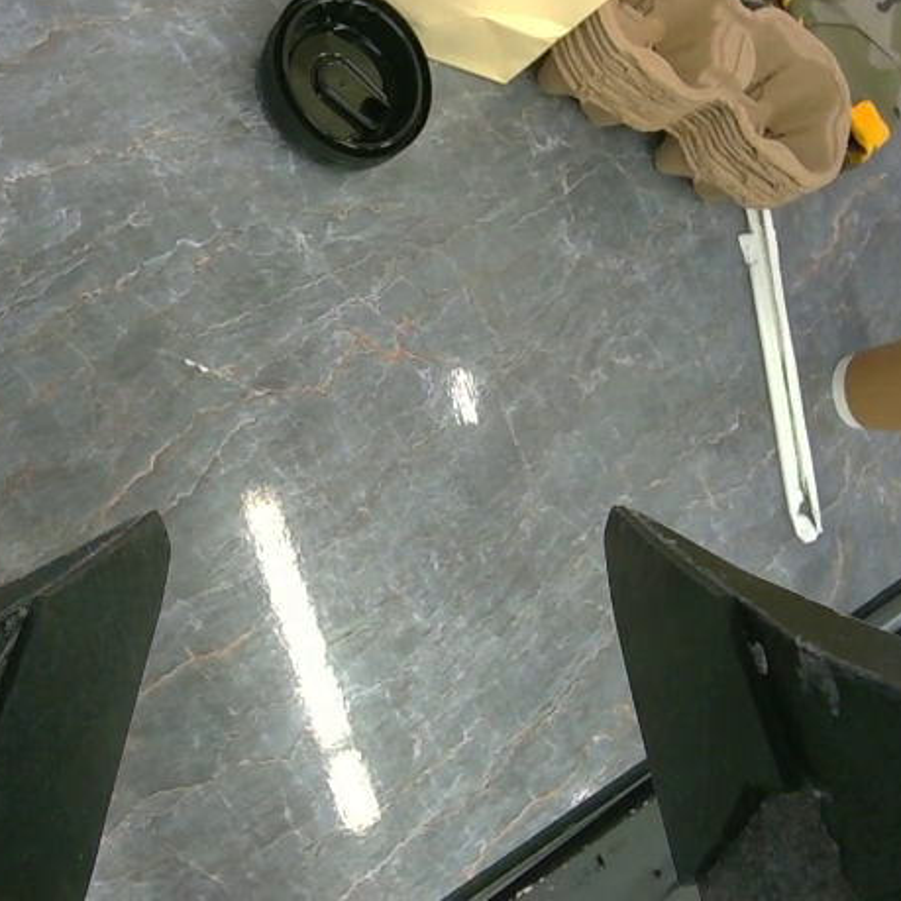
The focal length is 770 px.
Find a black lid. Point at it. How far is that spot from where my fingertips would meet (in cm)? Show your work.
Where the fingertips would meet: pixel (383, 528), depth ≈ 14.9 cm
Black lid: pixel (344, 67), depth ≈ 41.0 cm
Ahead = object depth - fingertip depth = 41.0 - 14.9 = 26.1 cm
Right of the fingertips ≈ -2.4 cm
Down from the fingertips ≈ -21.4 cm
Distance = √(ahead² + right² + down²) = √(26.1² + (-2.4)² + (-21.4)²) = 33.8 cm
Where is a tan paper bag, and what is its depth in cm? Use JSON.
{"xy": [487, 16], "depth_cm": 41.3}
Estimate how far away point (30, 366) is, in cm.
34.7
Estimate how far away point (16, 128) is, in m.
0.352
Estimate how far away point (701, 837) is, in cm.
10.4
